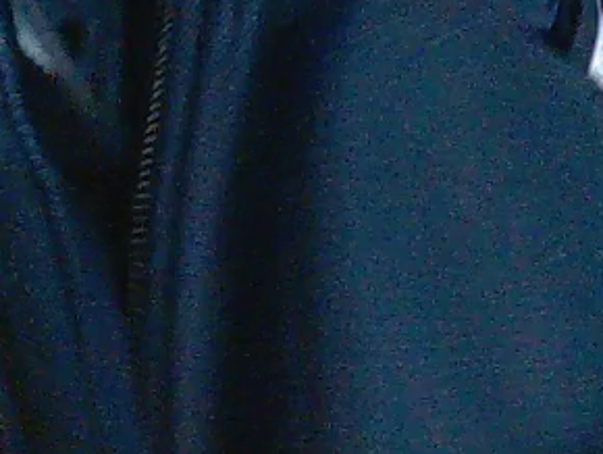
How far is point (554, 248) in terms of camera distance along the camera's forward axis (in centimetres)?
21.2

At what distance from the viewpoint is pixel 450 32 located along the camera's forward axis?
0.182m

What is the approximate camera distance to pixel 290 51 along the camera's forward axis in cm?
15.0

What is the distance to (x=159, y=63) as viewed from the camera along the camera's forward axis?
0.435 feet

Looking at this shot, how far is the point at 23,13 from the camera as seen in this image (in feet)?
0.398

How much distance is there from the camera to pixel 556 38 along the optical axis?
23.7 centimetres

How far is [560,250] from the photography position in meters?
0.214

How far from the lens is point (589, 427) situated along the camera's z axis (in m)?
0.216
